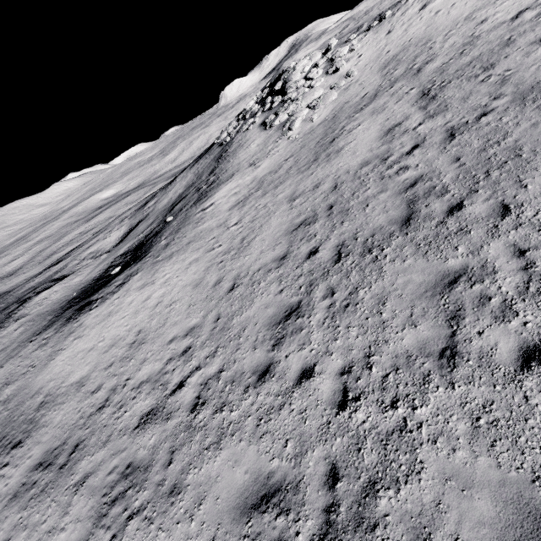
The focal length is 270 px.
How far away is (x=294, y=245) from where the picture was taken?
9938 millimetres

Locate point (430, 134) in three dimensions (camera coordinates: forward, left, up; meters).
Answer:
(9.94, -5.88, 4.98)

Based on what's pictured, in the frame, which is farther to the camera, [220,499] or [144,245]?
[144,245]

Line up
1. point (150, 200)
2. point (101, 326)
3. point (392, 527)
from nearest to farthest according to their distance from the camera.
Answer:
point (392, 527)
point (101, 326)
point (150, 200)

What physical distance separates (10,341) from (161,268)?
42.9 ft

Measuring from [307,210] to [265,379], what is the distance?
685 cm

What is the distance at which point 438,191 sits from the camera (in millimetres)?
7988

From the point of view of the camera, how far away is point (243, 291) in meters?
9.70

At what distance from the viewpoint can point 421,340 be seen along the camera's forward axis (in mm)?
5551

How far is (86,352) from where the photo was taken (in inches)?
471

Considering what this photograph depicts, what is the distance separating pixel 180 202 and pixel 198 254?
11210 mm

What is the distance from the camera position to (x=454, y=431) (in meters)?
4.40

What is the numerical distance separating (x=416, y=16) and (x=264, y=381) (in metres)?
22.6

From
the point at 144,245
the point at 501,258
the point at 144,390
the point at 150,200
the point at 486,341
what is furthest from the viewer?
the point at 150,200

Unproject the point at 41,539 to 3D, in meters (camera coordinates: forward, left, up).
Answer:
(6.66, 5.63, -6.63)

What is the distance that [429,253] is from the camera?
22.2ft

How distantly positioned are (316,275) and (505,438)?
17.4 feet

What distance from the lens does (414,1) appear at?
58.1 ft

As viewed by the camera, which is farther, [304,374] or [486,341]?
[304,374]

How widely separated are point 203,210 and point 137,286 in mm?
6028

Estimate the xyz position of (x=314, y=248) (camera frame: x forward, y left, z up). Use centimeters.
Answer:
(924, -152, 77)

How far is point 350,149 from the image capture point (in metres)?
12.3

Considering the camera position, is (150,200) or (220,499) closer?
(220,499)
